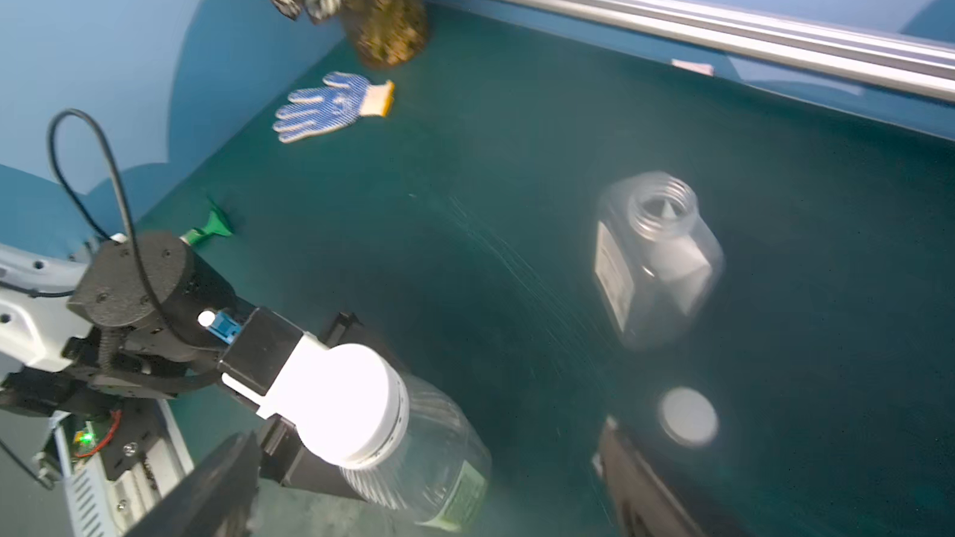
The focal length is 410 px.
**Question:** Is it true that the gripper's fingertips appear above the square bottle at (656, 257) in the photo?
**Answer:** no

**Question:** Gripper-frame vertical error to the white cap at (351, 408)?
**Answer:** down: 3.2 centimeters

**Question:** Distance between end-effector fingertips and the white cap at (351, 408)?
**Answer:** approximately 6.2 centimeters

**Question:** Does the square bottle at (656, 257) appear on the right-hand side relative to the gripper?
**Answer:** yes

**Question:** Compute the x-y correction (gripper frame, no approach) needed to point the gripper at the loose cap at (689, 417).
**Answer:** right: 20.8 centimeters, down: 18.8 centimeters

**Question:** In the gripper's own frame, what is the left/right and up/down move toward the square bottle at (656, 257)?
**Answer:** right: 14.7 centimeters, down: 5.0 centimeters

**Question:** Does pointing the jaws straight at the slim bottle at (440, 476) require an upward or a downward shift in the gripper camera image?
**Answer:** down

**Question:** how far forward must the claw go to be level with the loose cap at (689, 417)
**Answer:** approximately 16.9 centimeters

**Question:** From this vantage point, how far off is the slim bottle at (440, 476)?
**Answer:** approximately 18.5 centimeters

